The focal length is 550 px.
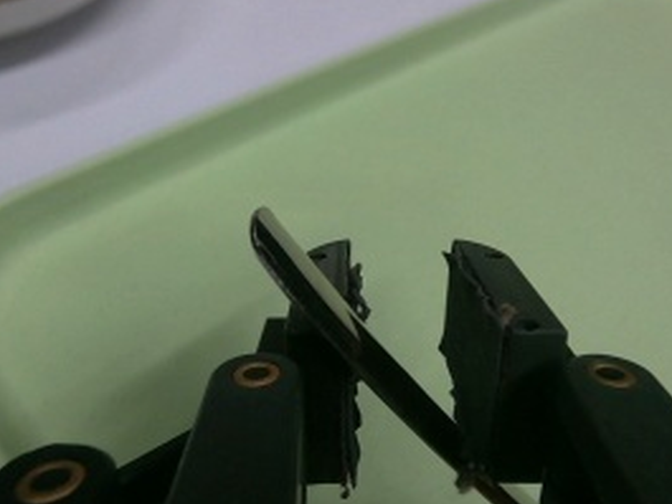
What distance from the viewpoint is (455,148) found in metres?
0.189

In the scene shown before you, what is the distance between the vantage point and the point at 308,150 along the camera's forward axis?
6.80 inches

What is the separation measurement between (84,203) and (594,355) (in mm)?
124

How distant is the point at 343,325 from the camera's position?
0.251 feet

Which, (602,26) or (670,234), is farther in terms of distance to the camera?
(602,26)

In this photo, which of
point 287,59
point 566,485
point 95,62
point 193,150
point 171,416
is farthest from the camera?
point 287,59

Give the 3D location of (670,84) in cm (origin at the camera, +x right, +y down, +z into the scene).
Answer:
(15.2, -7.6, 24.7)

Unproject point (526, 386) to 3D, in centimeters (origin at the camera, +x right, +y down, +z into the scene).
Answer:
(2.6, 1.9, 7.4)

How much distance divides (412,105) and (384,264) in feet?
0.235

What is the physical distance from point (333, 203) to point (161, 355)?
66 mm

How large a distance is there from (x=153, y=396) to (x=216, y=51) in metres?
0.130

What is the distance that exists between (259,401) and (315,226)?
9.5 centimetres

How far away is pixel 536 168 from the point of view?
0.193m

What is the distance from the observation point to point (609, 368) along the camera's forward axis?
71 mm

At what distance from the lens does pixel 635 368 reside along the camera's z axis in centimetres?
7.1

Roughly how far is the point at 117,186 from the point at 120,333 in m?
0.042

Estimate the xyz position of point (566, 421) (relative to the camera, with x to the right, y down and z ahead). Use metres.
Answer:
(0.029, 0.021, 0.067)

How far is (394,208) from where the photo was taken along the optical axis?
167mm

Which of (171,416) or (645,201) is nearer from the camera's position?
(171,416)

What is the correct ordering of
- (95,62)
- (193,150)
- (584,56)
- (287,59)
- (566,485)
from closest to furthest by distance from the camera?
(566,485), (193,150), (95,62), (287,59), (584,56)

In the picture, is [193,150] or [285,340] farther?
[193,150]

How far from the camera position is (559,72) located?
23.1cm

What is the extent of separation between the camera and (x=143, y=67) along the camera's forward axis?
18.7 cm
